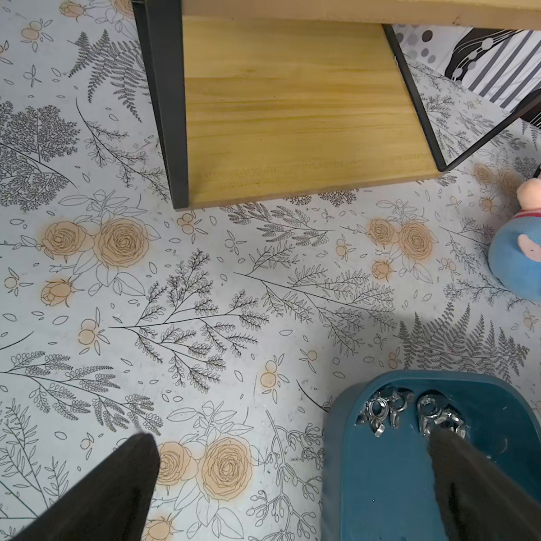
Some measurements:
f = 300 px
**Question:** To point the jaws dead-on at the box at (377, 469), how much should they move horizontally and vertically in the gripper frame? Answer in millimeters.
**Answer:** right by 74 millimeters, then down by 157 millimeters

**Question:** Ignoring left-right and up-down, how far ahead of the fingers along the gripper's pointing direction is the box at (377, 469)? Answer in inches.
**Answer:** 3.5 inches

